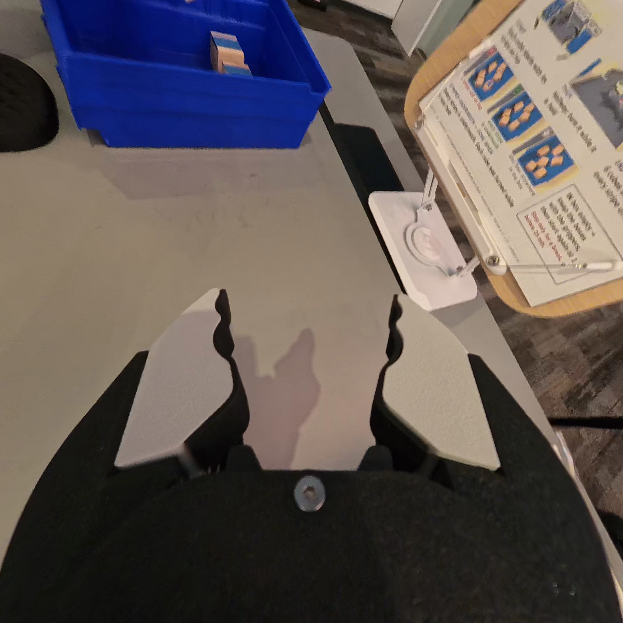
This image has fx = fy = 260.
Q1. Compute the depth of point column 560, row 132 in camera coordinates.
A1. 25.0cm

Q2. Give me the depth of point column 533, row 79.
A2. 26.0cm

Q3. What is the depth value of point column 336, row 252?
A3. 39.0cm

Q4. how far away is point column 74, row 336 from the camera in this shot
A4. 24.2cm

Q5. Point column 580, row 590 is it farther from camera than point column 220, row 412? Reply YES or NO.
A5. NO

